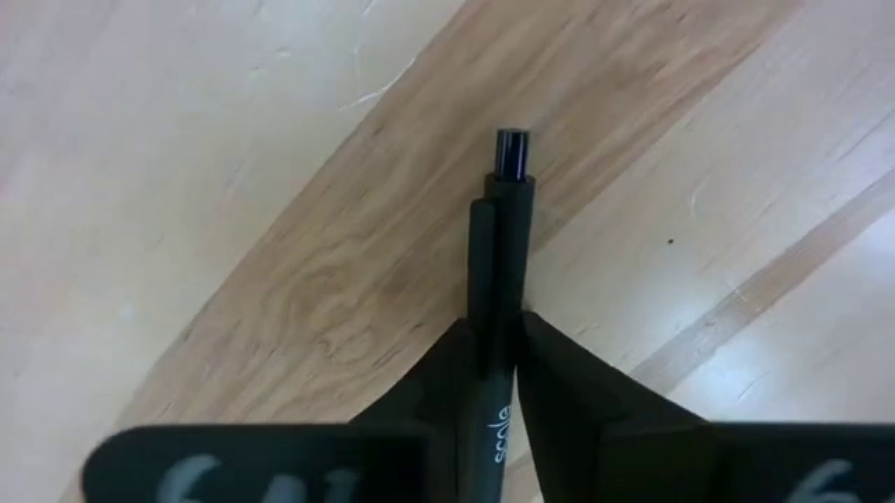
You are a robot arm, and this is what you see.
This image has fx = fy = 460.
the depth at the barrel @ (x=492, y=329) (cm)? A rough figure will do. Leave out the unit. 10
